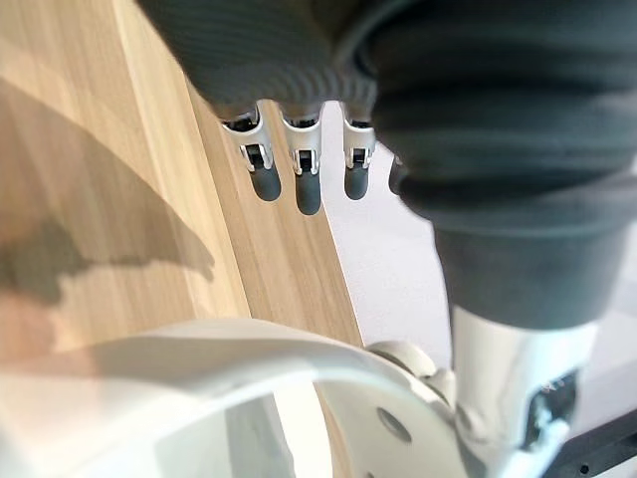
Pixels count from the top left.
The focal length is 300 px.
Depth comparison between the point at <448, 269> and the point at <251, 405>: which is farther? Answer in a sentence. I think the point at <251, 405>.
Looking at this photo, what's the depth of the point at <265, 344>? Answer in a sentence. That's 7.5 cm.
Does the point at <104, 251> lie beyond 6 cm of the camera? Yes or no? yes
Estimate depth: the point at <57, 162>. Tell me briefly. Around 8.0 cm.
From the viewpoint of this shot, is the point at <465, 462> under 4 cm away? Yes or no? no
